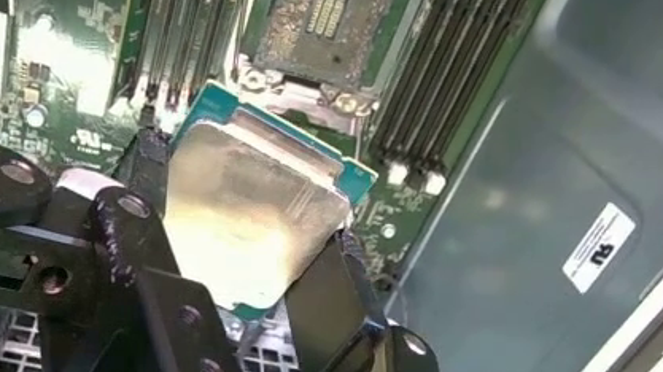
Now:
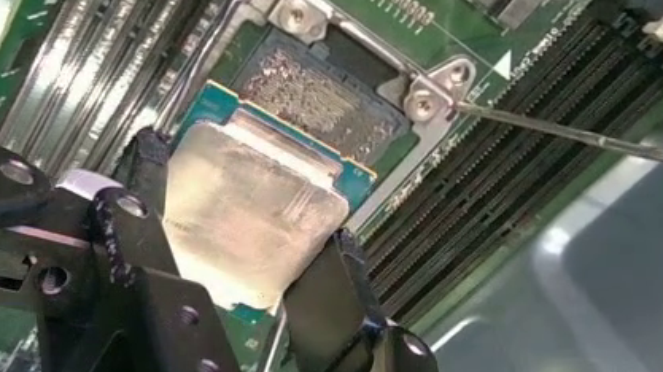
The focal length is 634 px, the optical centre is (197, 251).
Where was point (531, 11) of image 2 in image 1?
out of view
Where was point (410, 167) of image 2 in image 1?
[419, 0]
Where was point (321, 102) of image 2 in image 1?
out of view
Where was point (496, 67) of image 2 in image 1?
out of view
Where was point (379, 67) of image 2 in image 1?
out of view
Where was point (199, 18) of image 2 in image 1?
out of view
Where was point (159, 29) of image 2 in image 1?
out of view
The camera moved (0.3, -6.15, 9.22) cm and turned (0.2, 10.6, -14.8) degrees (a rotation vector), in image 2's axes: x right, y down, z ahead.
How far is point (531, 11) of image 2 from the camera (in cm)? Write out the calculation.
Same point in image 1: out of view, so can't triangulate
Depth ≈ 16.6 cm
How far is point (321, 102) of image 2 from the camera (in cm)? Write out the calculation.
Same point in image 1: out of view, so can't triangulate
Depth ≈ 18.4 cm
